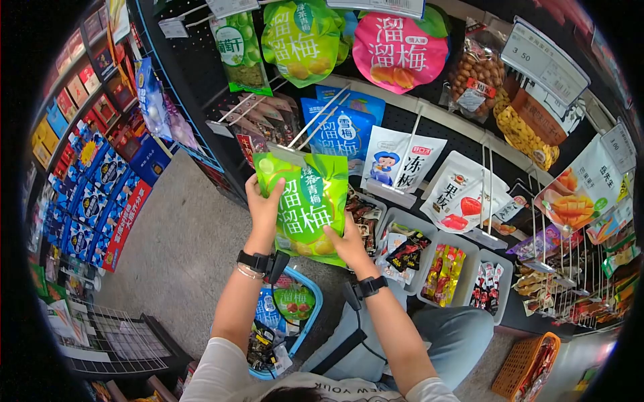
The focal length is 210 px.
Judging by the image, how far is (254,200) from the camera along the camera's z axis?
38.3cm

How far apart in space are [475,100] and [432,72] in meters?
0.096

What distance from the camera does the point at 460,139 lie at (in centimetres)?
48.0

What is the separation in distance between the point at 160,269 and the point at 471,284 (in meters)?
1.683

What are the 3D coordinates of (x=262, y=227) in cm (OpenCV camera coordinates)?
(-13.7, 4.9, 36.3)

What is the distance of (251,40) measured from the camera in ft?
0.906

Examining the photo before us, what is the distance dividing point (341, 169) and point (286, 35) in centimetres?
24.9

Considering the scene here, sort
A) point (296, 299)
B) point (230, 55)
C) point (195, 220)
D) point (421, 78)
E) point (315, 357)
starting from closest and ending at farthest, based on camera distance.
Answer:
point (421, 78) → point (230, 55) → point (315, 357) → point (296, 299) → point (195, 220)

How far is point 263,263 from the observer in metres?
0.361

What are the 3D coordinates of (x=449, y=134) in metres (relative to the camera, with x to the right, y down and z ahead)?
(0.315, -0.187, 0.493)

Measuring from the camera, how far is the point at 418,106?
1.429ft

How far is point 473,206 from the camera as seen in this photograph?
16.82 inches

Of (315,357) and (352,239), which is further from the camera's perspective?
(315,357)

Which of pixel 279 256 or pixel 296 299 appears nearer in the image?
pixel 279 256

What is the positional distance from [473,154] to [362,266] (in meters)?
0.441

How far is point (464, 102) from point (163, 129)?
625mm

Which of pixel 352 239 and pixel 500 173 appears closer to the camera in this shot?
pixel 352 239

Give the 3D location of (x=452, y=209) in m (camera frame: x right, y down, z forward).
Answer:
(0.296, 0.022, 0.471)

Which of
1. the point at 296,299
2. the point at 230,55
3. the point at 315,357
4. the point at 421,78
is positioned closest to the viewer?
the point at 421,78

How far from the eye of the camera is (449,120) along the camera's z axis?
1.393 ft

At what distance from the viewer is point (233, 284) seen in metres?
0.325

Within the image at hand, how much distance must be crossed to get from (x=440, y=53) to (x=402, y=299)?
0.531 meters

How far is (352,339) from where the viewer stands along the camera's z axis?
0.408m
